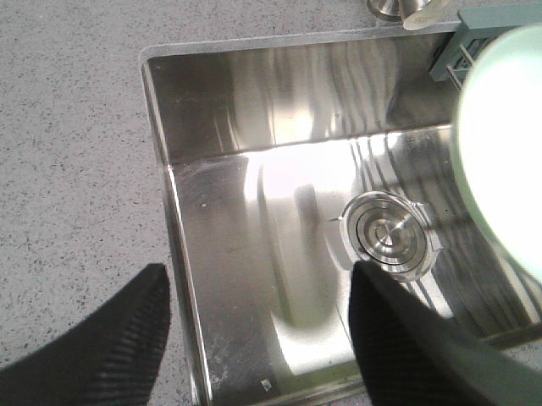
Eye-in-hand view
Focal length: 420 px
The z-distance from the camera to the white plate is 299 mm.
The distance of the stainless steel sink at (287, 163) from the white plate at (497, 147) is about 342 mm.
